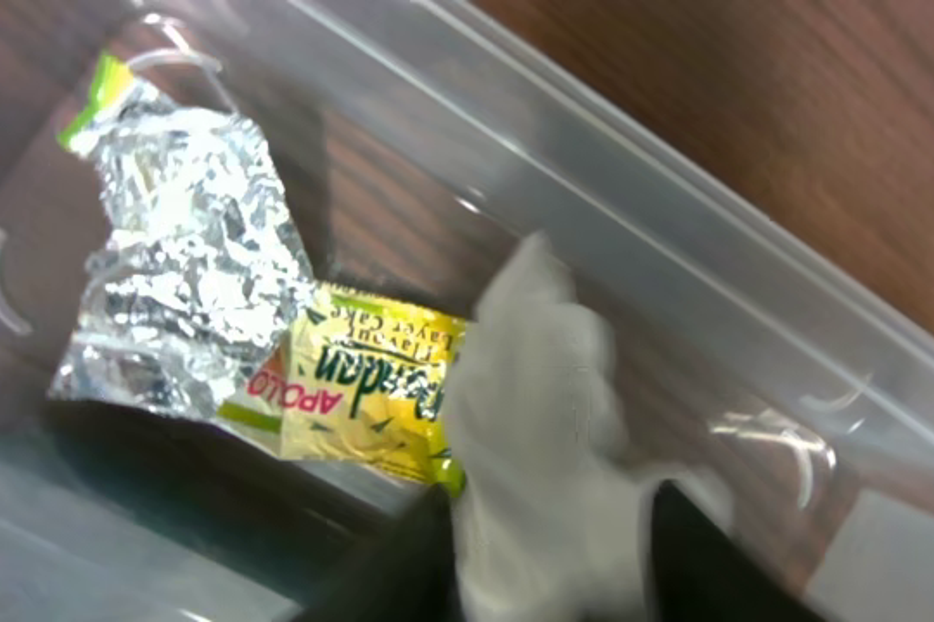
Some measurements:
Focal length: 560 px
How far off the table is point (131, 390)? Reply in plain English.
Relative to the table, the height of point (131, 390) is 2.3 centimeters.

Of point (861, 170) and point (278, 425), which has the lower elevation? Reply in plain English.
Of point (861, 170) and point (278, 425), point (861, 170) is lower.

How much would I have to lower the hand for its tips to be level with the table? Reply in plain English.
To bring its tips level with the table, the hand must descend 10.3 centimeters.

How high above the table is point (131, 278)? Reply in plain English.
Point (131, 278) is 1.9 centimeters above the table.

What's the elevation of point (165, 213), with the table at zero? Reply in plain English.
Point (165, 213) is 2.4 centimeters above the table.

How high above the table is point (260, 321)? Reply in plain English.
Measured up from the table, point (260, 321) is at 1.6 centimeters.

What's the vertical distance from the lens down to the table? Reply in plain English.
The camera is 19.7 centimeters above the table.

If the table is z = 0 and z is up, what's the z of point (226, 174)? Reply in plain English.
Point (226, 174) is 2.7 centimeters above the table.

